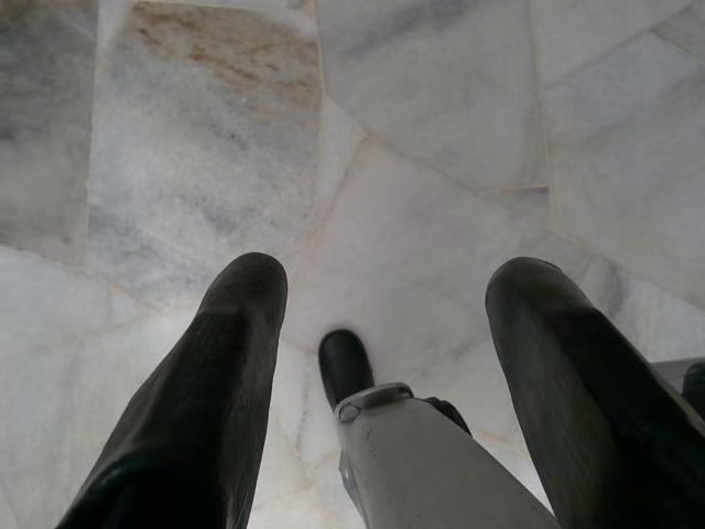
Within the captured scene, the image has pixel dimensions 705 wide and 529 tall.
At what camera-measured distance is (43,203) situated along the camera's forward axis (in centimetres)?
63.0

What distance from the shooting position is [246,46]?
0.64 metres

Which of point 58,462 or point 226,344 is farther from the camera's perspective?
point 58,462

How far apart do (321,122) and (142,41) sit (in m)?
0.27

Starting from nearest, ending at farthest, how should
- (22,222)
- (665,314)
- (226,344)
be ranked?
(226,344), (22,222), (665,314)

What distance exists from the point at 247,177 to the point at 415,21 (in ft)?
1.10

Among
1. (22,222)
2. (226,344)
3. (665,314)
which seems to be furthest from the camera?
(665,314)

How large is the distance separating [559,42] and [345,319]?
524mm

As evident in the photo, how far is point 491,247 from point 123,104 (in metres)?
0.57

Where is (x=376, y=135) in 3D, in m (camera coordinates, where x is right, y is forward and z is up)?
(0.032, 0.654, 0.194)

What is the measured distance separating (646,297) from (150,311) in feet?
2.44

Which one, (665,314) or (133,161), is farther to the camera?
(665,314)

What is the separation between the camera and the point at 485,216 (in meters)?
0.67

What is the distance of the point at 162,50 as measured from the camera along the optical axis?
63.0 centimetres

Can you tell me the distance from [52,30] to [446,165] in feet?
1.92

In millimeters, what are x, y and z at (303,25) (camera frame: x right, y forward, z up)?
(-73, 642, 349)

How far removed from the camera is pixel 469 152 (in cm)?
66.5

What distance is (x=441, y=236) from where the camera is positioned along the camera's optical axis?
2.182 ft

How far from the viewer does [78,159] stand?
2.066ft

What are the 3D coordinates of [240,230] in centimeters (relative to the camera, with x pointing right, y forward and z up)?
(-16.2, 64.5, 5.4)

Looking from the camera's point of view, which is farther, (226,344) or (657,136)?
(657,136)

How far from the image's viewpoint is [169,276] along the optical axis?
64.2cm

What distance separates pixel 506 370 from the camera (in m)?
0.10
